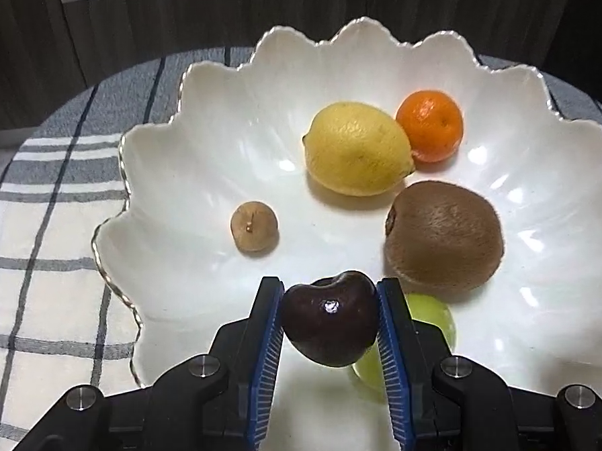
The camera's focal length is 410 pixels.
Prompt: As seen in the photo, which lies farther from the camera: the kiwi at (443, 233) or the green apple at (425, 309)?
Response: The farther one is the kiwi.

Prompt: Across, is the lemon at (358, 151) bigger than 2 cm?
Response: Yes.

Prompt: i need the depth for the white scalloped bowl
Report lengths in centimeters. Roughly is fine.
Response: The white scalloped bowl sits about 20 cm away.

